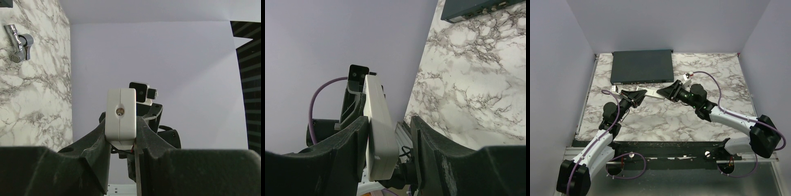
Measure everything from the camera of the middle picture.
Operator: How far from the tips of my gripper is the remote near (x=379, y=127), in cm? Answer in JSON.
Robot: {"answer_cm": 1.5}
